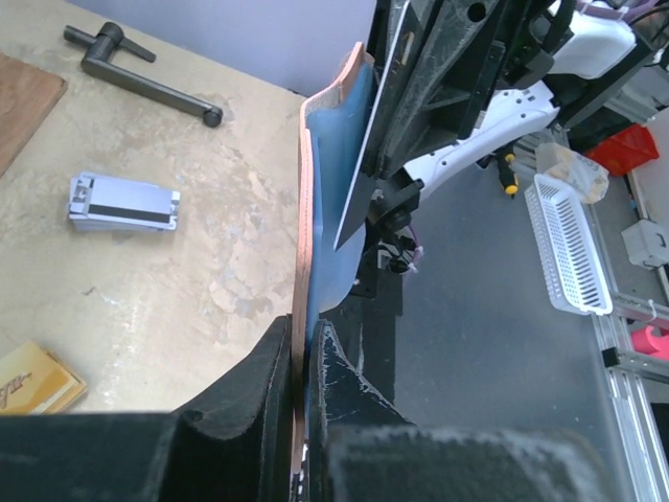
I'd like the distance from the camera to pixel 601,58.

45.3 cm.

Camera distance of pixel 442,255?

70.9 cm.

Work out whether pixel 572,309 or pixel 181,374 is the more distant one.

Pixel 572,309.

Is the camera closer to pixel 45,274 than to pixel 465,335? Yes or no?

Yes.

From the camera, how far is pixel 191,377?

48.0 cm.

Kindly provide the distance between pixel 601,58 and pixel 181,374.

54.3 cm.

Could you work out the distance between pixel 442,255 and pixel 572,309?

25.1 cm.

